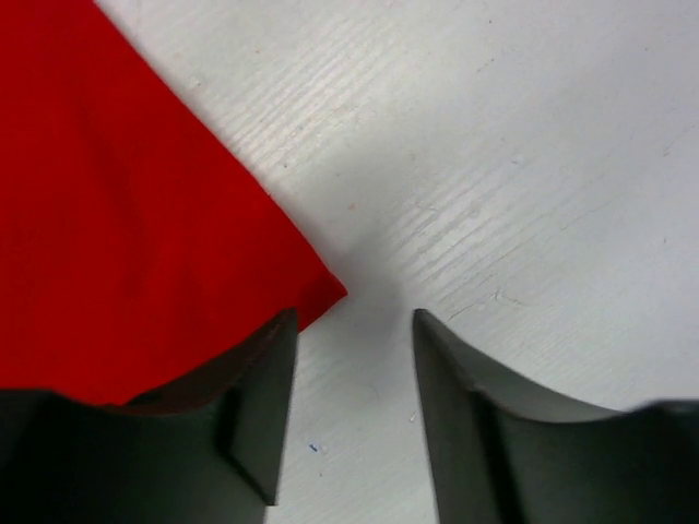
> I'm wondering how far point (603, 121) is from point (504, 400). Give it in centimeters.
Roughly 12.9 centimeters
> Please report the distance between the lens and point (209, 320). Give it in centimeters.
Roughly 16.2 centimeters
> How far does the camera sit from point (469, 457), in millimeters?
Roughly 77 millimeters
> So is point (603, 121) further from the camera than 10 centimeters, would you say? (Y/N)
Y
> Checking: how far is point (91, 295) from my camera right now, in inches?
Roughly 6.2 inches
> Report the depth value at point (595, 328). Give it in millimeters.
Roughly 174 millimeters
